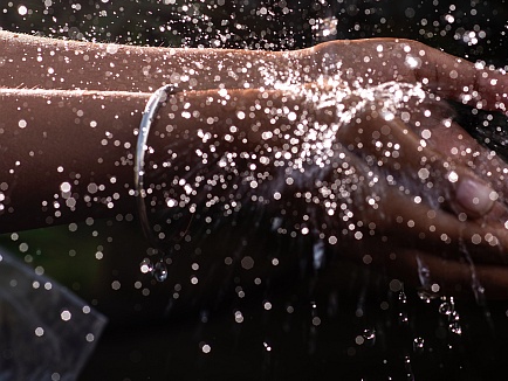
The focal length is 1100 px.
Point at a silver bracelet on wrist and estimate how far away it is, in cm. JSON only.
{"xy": [142, 154], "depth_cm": 43.3}
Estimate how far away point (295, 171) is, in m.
0.438
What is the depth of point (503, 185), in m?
0.508
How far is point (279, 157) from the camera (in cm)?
43.5
